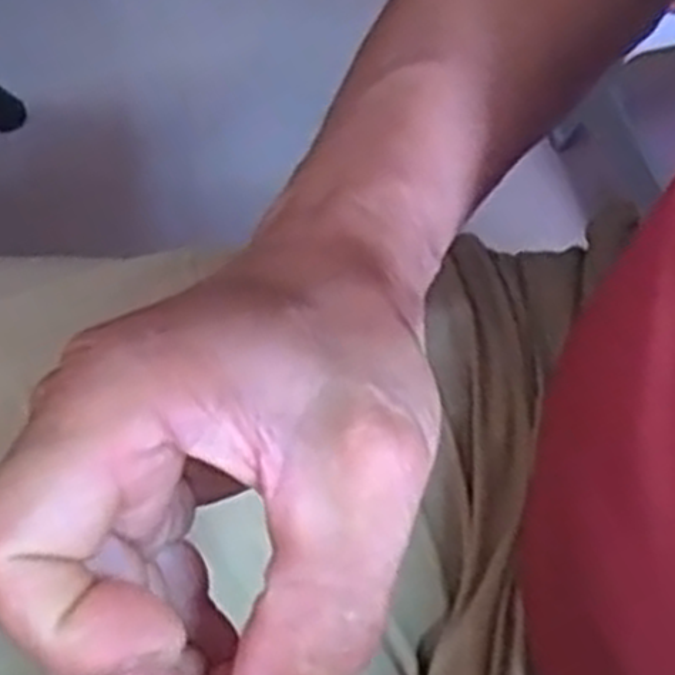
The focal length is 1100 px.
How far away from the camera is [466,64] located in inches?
12.15

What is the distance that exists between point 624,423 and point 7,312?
199 millimetres

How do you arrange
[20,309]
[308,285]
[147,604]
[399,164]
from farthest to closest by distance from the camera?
[20,309]
[399,164]
[308,285]
[147,604]

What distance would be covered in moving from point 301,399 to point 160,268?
177 millimetres

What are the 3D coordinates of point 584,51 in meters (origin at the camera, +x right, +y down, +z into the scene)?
(0.079, -0.092, 0.358)

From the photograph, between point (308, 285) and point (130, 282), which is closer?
point (308, 285)

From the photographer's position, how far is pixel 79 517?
200mm

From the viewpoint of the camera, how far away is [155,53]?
3.748 feet

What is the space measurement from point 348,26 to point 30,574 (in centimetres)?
108.9

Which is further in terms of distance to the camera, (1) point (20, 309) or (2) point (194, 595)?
(1) point (20, 309)

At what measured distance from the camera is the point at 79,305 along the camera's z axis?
0.372 metres

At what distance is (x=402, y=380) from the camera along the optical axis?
0.763 feet

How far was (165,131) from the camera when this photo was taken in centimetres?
114.7

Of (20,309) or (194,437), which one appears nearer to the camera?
(194,437)

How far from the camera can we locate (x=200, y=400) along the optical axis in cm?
21.0

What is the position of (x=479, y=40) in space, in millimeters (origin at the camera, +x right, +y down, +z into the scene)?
(40, -84, 313)

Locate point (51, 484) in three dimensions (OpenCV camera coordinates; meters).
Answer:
(-0.051, 0.026, 0.198)

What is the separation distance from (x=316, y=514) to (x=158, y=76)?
3.255 ft

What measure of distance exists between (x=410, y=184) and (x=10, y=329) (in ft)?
0.511

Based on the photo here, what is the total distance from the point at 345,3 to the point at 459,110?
3.140 feet

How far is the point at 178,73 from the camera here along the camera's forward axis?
115.0 cm

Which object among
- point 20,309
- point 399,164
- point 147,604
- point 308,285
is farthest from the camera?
point 20,309

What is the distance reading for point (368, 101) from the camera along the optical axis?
30.1cm
